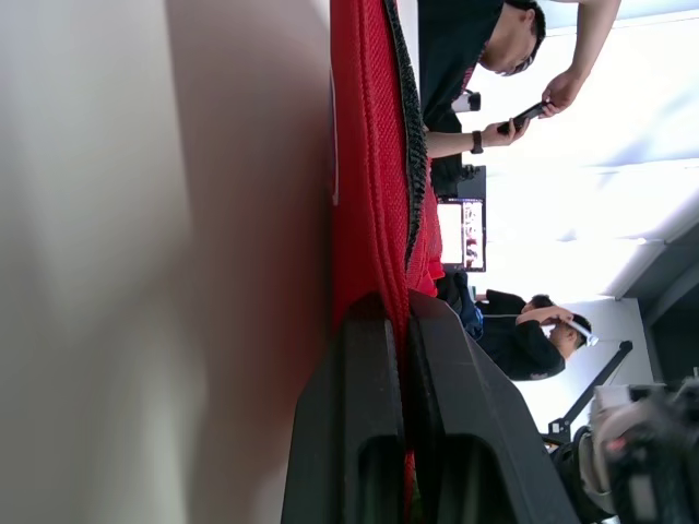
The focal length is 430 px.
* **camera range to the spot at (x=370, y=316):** 74 millimetres
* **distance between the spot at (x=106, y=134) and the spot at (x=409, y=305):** 59 millimetres
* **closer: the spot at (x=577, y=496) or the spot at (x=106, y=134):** the spot at (x=106, y=134)
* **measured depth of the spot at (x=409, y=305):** 76 millimetres
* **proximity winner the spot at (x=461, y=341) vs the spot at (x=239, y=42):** the spot at (x=461, y=341)
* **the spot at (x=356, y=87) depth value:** 82 millimetres
